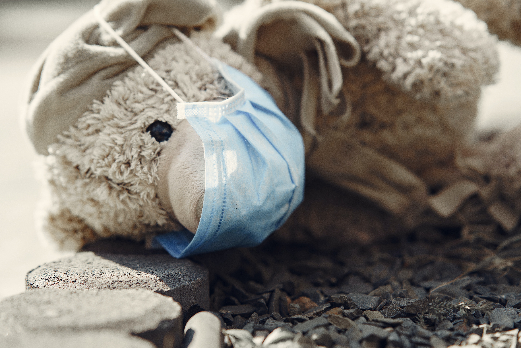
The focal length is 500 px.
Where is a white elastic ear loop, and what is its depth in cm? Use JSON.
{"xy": [133, 53], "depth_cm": 39.2}
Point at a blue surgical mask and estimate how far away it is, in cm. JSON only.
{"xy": [238, 163], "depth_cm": 36.1}
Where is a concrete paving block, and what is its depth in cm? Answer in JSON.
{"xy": [127, 275], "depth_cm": 37.0}
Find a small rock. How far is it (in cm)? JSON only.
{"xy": [449, 292], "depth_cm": 40.6}
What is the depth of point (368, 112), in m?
0.516
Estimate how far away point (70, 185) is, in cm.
40.3
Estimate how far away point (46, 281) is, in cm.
36.4
